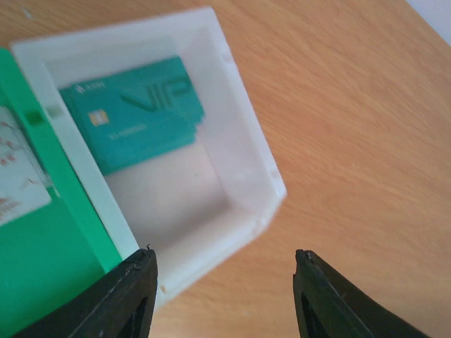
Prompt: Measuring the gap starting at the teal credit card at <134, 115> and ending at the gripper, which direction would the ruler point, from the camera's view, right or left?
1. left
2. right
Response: 2

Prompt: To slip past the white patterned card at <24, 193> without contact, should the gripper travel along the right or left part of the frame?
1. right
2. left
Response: 1

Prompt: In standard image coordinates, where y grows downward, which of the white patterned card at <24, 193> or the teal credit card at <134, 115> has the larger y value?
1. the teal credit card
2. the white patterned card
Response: 2

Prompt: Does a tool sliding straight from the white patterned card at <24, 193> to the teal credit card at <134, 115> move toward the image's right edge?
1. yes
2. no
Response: 1

